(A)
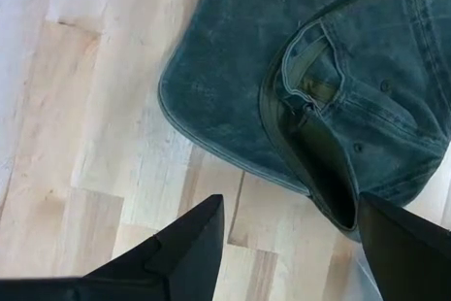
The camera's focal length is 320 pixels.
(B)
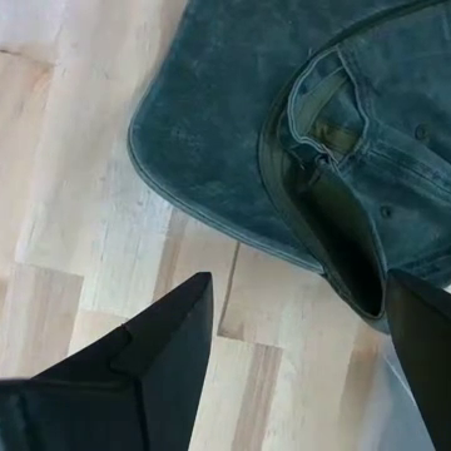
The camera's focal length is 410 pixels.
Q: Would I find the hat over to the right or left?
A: right
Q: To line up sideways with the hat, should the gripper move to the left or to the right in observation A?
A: right
